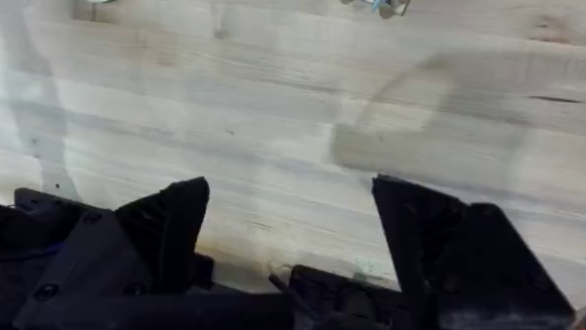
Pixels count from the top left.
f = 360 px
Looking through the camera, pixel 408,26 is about 41.9 cm away.
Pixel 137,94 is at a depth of 52.6 cm.
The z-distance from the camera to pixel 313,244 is 50.7 cm.
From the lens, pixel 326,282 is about 50.5 cm away.
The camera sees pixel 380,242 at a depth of 48.3 cm.
